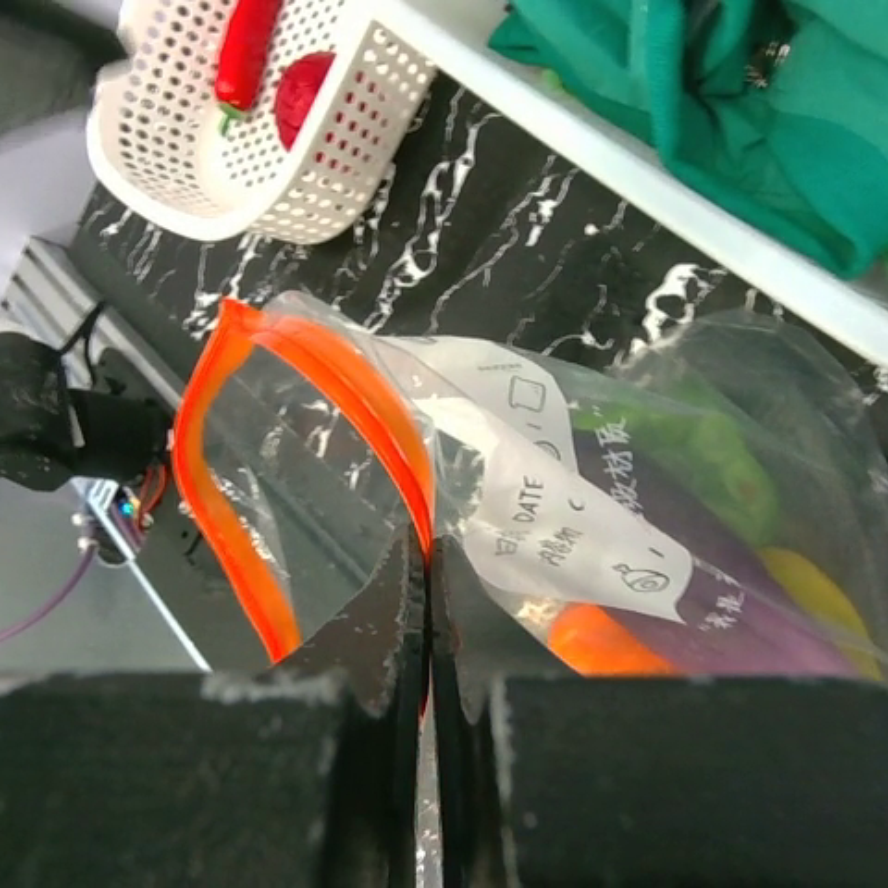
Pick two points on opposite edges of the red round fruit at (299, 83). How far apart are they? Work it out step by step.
Real size ≈ 4.7 cm
Endpoints: (277, 131), (314, 54)
Size in the image = √((314 - 277)² + (131 - 54)²) = 85 px
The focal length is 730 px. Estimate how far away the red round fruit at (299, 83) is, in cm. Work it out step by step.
Depth = focal length × real size / size in the image = 730 × 4.7 / 85 = 40.4 cm
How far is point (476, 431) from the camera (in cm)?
15.1
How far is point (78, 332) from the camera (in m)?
0.608
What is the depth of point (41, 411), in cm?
43.8
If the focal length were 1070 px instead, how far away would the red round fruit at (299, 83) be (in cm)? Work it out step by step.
Depth = focal length × real size / size in the image = 1070 × 4.7 / 85 = 59.2 cm
